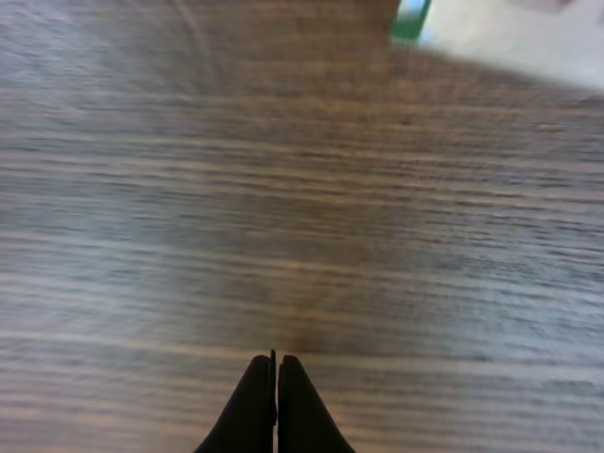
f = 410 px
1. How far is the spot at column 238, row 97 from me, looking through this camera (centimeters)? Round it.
7 cm
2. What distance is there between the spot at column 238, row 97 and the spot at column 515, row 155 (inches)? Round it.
2 in
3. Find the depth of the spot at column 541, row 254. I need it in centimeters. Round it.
8 cm
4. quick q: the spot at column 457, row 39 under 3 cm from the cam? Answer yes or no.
No
